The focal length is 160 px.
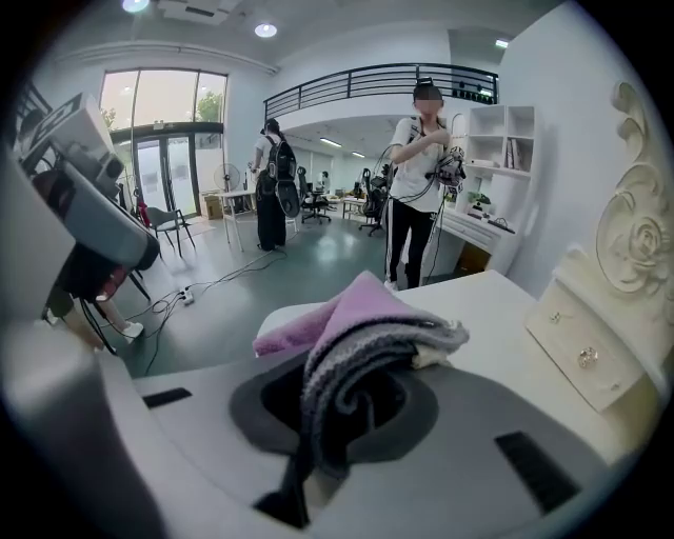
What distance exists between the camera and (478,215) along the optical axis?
134.3 cm

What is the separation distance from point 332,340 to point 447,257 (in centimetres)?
202.0

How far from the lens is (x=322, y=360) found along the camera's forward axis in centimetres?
6.6

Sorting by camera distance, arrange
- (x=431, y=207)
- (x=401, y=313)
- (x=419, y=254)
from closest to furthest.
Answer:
1. (x=401, y=313)
2. (x=431, y=207)
3. (x=419, y=254)

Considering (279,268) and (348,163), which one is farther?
(348,163)

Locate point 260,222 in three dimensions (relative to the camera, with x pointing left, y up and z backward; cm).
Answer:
(94.2, 54.8, -186.2)

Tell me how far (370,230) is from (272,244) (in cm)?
187.8

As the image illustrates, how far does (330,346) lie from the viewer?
0.068 m

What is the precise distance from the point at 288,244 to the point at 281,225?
0.296 metres

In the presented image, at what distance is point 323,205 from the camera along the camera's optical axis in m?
3.234

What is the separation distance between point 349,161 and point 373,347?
5513 millimetres

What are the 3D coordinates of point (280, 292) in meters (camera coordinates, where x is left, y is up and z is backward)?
(0.479, -0.228, -1.341)

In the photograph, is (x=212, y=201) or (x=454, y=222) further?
(x=212, y=201)

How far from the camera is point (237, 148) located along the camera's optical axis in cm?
356.3

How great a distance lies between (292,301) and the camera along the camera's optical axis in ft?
4.120

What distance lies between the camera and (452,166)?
684 mm

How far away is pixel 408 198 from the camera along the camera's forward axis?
2.973 ft

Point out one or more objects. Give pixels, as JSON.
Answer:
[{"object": "purple cloth", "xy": [358, 305]}]
